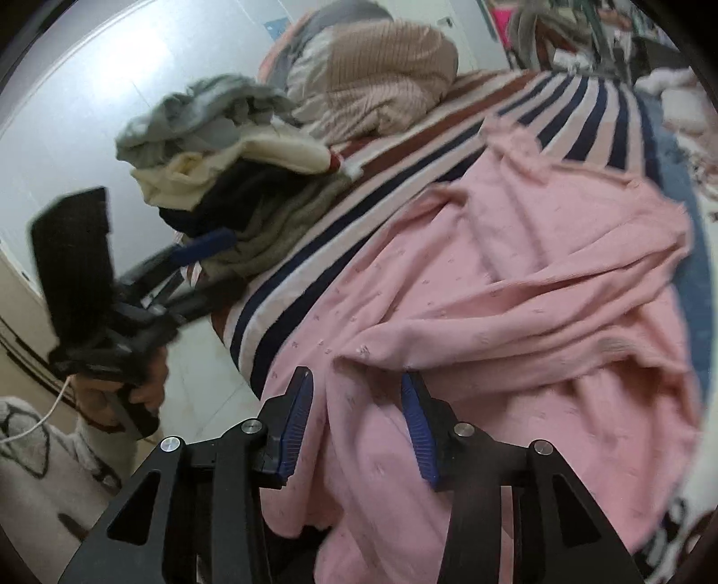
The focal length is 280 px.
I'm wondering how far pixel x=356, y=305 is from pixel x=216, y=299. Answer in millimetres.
117 mm
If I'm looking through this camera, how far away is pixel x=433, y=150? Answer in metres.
0.381 m
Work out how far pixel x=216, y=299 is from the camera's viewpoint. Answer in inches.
4.6 in
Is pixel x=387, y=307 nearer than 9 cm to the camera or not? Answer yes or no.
No
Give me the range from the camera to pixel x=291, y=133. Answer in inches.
13.2 in
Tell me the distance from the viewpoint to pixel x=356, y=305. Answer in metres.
0.214 m
